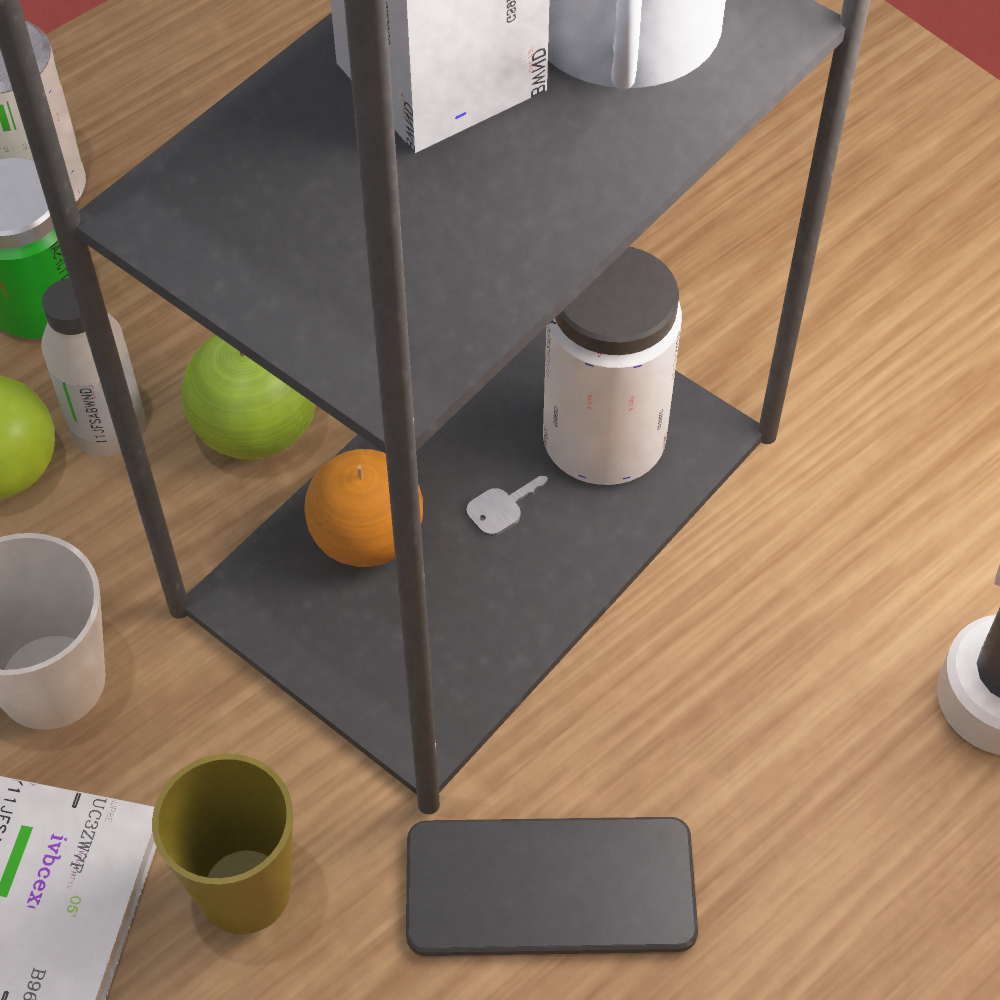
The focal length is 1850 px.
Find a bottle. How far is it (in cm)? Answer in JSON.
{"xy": [82, 374], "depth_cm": 103.5}
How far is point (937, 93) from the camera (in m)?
1.268
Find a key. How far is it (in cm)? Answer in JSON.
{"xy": [500, 508], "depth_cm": 106.8}
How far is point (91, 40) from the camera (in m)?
1.297
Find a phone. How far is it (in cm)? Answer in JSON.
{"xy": [550, 886], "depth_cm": 94.5}
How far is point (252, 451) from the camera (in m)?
1.065
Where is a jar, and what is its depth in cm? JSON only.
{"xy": [613, 372], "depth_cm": 98.4}
